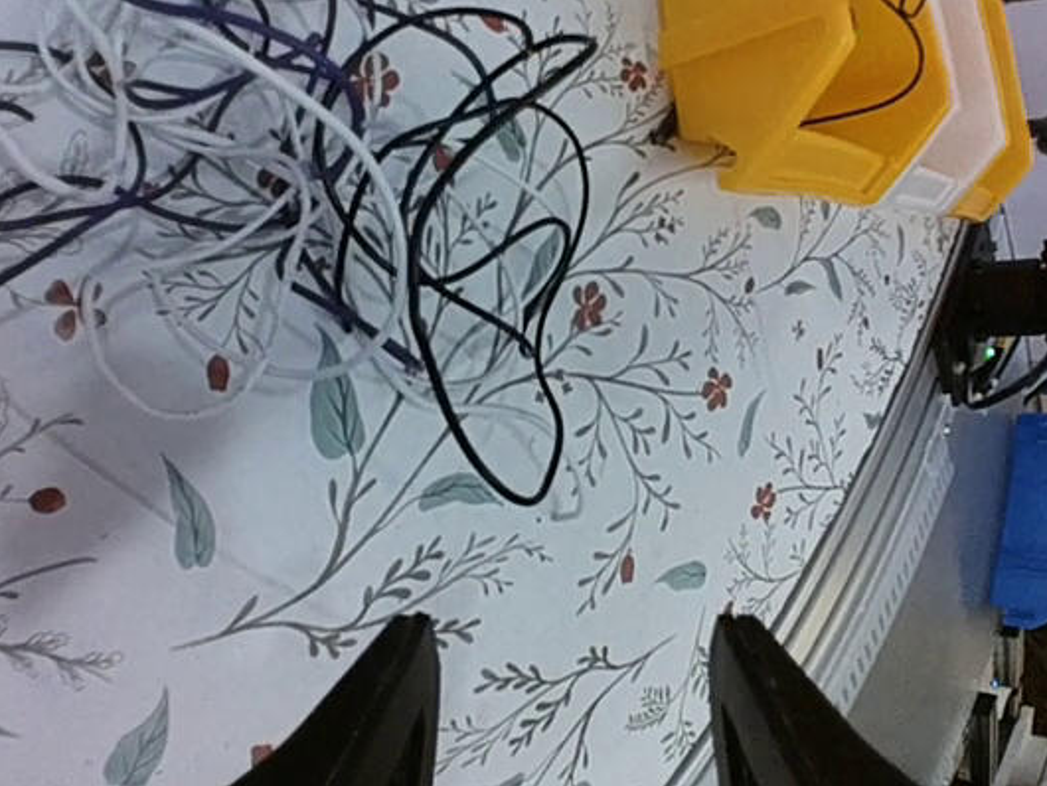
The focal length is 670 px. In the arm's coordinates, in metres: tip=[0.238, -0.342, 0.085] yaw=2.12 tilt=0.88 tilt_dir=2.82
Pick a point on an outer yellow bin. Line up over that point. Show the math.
Outer yellow bin: at (757, 16)
Going straight down, the gripper lands at: (347, 531)
Gap right in the image ≈ 0.111 m
Gap up in the image ≈ 0.155 m
Image right, in the arm's axes = (cos(yaw), sin(yaw)) = (cos(2.12), sin(2.12)) = (-0.522, 0.853)
Image up, in the arm's axes = (-sin(yaw), cos(yaw)) = (-0.853, -0.522)
Move = gap right * image right + gap up * image up = 0.111 * (-0.522, 0.853) + 0.155 * (-0.853, -0.522) = (-0.190, 0.014) m
New position = tip + move = (0.238, -0.342) + (-0.190, 0.014) = (0.048, -0.328) m
Length of the move = sqrt((-0.190)^2 + 0.014^2) = 0.191 m
Lined up before the move (within 0.02 m)? 0.191 >= 0.02, so no
